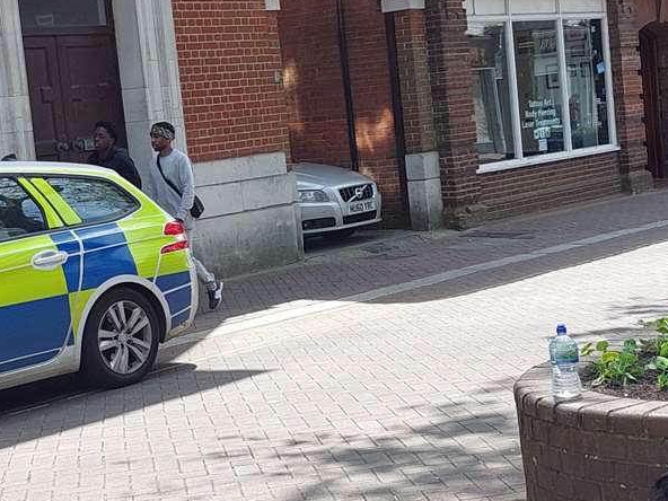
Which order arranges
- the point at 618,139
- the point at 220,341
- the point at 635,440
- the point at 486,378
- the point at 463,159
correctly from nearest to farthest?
the point at 635,440, the point at 486,378, the point at 220,341, the point at 463,159, the point at 618,139

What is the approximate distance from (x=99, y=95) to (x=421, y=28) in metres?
5.22

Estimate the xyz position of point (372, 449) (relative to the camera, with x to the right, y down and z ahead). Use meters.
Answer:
(0.19, 0.97, 7.26)

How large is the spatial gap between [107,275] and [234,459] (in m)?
2.64

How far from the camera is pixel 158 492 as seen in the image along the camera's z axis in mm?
6811

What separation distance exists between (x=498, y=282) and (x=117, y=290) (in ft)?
15.7

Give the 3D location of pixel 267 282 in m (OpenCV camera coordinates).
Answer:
(-0.67, 0.32, 15.02)

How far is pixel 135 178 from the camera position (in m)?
14.1

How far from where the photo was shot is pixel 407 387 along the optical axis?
881 centimetres

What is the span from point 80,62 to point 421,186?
18.3 feet

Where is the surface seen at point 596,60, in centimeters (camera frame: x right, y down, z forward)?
(394, -286, 2212)

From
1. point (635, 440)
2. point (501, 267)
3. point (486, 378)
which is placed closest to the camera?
point (635, 440)

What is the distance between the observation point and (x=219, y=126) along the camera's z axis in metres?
15.5

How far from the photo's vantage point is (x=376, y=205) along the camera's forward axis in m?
18.2

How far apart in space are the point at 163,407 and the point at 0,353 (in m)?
1.03

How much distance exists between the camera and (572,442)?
5061 millimetres

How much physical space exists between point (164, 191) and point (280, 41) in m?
6.88

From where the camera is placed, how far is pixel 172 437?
8069 mm

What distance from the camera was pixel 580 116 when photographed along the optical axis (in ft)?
71.9

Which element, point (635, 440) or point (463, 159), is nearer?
point (635, 440)

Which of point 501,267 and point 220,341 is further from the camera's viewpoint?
point 501,267

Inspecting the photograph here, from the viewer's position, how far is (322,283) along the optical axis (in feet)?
47.7

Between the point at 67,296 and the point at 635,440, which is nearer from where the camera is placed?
the point at 635,440
